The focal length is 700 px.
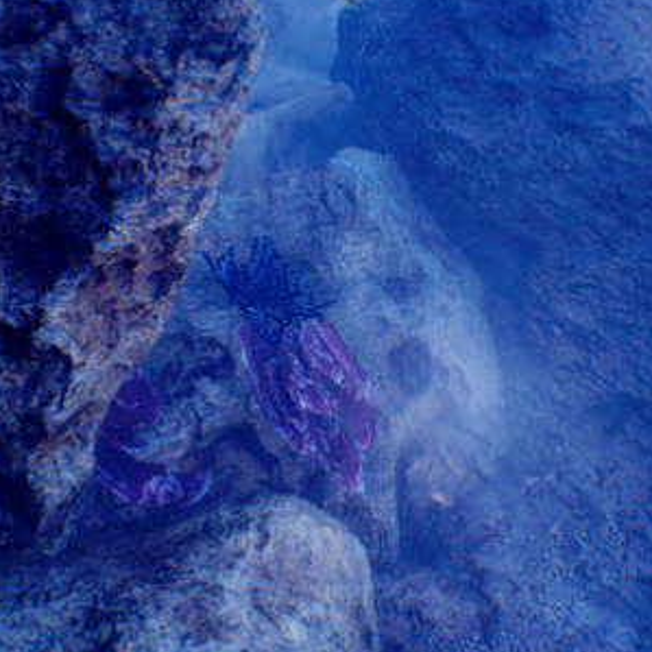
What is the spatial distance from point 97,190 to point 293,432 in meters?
2.62

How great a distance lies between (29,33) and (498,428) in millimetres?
5520

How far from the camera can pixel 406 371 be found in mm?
6585

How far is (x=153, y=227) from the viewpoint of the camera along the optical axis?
348cm

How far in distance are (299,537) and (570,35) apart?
5.40 m

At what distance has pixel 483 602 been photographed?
580 centimetres

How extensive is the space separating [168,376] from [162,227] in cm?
209

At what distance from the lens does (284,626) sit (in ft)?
12.9

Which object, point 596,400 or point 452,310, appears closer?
point 596,400

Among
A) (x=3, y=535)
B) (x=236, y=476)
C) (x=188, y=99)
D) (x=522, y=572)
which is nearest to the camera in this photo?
(x=188, y=99)

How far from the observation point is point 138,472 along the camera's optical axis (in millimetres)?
4983

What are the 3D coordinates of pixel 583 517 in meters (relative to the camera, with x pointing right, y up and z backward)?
(2.38, -1.74, -6.33)

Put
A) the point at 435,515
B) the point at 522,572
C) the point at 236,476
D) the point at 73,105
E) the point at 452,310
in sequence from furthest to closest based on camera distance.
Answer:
1. the point at 452,310
2. the point at 435,515
3. the point at 522,572
4. the point at 236,476
5. the point at 73,105

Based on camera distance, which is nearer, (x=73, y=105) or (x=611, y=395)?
(x=73, y=105)

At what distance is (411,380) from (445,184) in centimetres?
213

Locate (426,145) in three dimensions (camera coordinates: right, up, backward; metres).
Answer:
(1.07, 1.92, -7.16)

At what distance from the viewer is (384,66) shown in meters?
7.93

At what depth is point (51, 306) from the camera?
3.21 meters

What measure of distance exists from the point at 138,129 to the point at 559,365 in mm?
4993

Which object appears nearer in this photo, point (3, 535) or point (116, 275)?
point (116, 275)

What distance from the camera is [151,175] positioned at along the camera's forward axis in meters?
3.33

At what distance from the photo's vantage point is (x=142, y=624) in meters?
3.62

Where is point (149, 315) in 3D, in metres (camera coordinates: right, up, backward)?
(-0.94, 0.07, -3.87)
